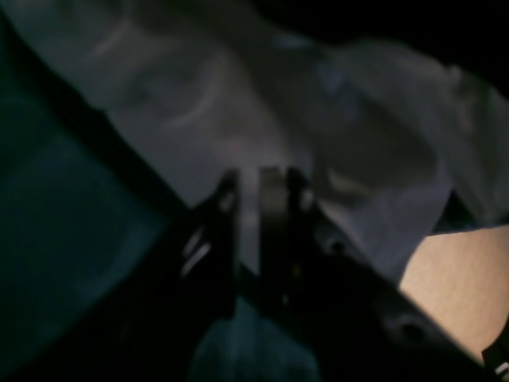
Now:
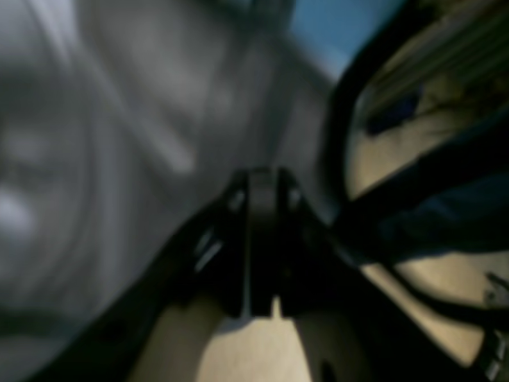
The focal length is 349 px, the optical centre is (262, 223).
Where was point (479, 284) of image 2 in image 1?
[508, 267]
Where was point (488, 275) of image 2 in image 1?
out of view
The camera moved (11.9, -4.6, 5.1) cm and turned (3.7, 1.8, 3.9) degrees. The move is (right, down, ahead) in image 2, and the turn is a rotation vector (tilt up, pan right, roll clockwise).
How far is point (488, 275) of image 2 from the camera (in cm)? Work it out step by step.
In image 1: out of view, so can't triangulate
Depth ≈ 163.1 cm
